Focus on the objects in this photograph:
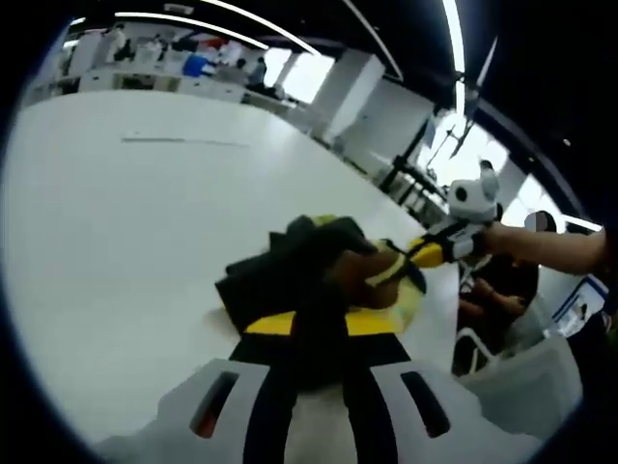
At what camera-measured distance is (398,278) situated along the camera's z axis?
162 millimetres

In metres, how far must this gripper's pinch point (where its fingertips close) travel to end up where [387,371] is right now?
0.071

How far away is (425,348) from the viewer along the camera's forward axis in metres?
0.197

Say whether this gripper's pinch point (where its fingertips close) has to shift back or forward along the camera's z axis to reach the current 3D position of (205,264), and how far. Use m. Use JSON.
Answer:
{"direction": "forward", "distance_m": 0.030}

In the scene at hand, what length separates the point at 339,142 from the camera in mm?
3651

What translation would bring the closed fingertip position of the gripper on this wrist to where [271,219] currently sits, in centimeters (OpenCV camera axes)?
(-5.4, -6.0, 12.9)

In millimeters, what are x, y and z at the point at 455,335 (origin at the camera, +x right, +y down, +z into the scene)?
(225, 176, 244)

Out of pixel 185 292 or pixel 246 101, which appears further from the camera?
pixel 246 101

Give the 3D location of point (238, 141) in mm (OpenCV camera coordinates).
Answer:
(-180, -198, 420)

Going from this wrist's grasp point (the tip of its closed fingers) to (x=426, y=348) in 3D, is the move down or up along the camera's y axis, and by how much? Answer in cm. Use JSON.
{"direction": "down", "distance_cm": 10.0}

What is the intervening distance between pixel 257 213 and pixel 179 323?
169mm

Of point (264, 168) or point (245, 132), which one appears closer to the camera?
point (264, 168)

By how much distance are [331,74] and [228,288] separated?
4.864m

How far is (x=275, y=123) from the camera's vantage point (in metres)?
0.789

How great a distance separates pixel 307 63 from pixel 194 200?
5.938 metres

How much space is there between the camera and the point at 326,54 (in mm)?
3882

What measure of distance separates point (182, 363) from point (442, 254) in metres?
0.289

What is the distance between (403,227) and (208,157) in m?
0.482

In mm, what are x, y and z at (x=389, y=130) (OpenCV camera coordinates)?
(1603, -2142, 4011)

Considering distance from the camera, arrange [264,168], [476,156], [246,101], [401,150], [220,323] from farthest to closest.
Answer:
1. [401,150]
2. [476,156]
3. [246,101]
4. [264,168]
5. [220,323]

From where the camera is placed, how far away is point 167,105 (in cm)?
41.4

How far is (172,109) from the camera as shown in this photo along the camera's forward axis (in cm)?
40.6

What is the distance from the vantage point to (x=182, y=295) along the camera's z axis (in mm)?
122

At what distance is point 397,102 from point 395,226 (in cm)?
463.5

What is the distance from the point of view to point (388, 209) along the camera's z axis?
57.3cm

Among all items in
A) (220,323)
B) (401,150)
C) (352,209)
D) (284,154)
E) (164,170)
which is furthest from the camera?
(401,150)

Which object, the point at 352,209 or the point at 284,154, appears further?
the point at 284,154
